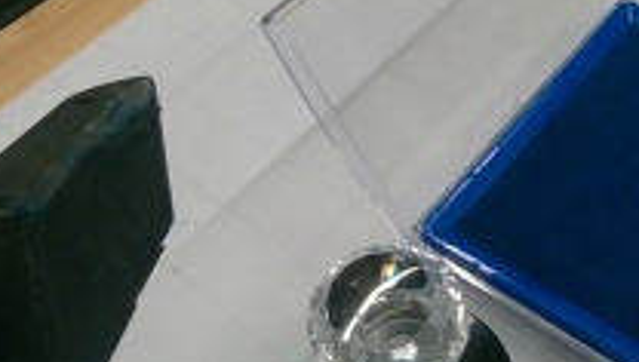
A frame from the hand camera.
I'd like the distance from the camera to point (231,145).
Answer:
Relative to the camera, point (231,145) sits at a depth of 281 mm.
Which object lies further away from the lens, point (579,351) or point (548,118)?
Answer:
When point (579,351) and point (548,118) are compared by camera distance, the farther is point (548,118).
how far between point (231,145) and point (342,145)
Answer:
As the crow flies, point (231,145) to point (342,145) is 93 mm.
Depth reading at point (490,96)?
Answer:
The distance from the camera to point (490,96) comes out to 230 mm.
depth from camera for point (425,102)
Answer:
The range from the camera to point (425,102) is 214 mm.
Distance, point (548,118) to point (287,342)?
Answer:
The distance separating point (548,118) and point (287,342) is roughly 117 mm.
